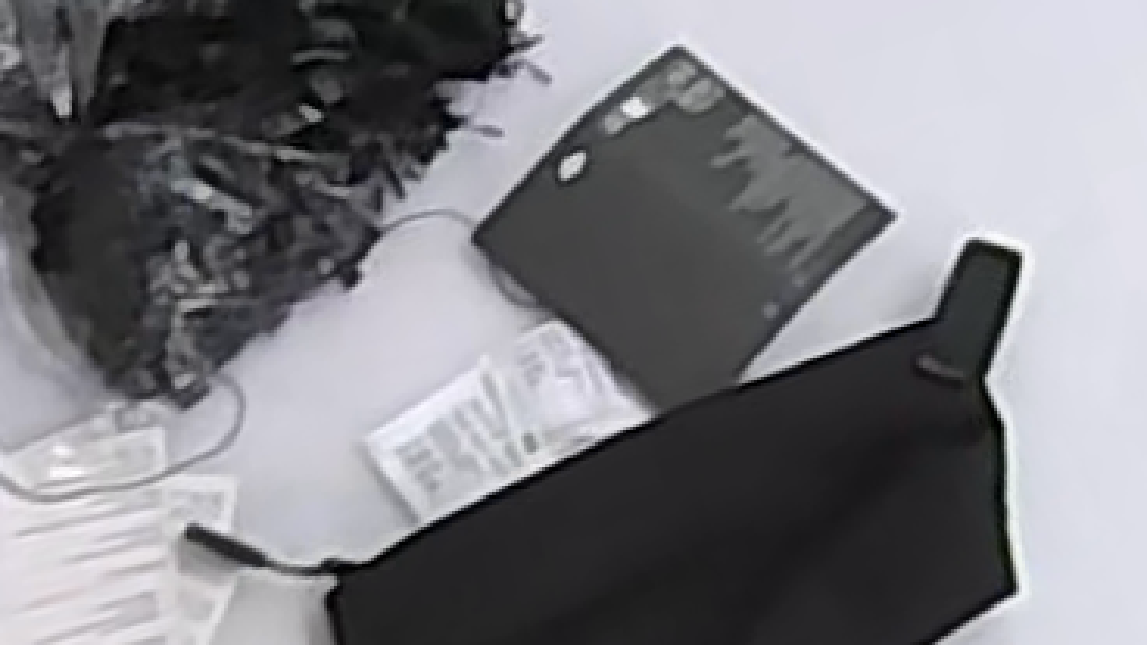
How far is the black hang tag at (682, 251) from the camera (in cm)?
63.1
